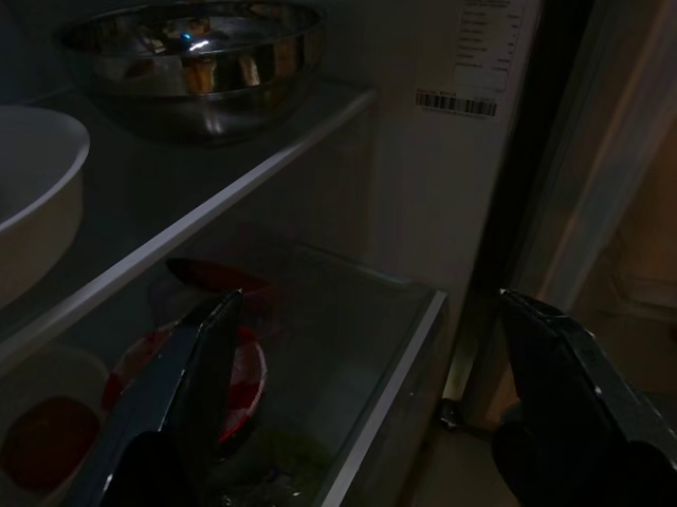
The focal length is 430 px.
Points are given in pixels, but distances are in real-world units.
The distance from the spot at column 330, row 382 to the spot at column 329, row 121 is 27.3 cm.
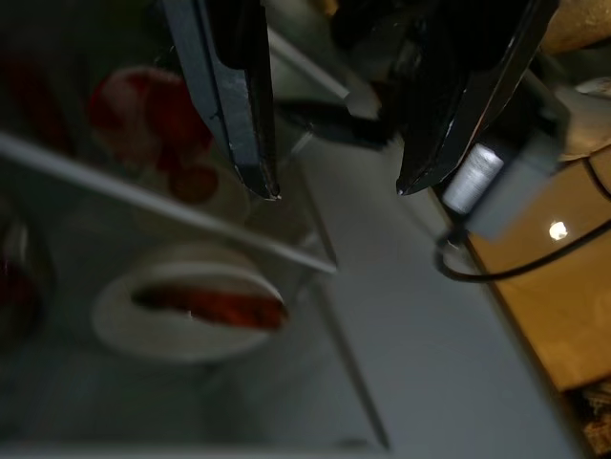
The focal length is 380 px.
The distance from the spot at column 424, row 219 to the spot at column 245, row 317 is 18.7 cm.
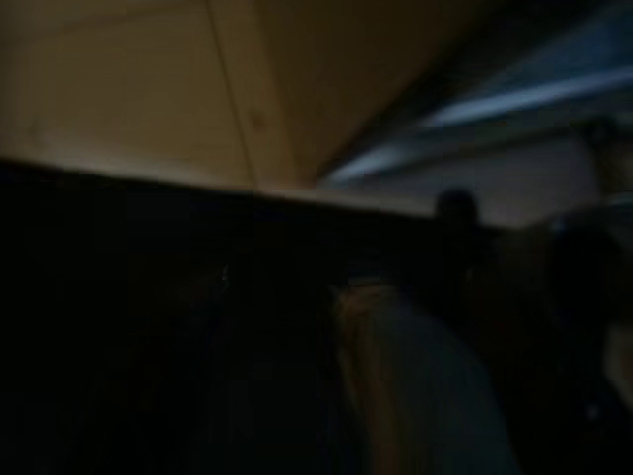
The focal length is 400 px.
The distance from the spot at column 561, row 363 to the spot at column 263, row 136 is 65.2 cm.
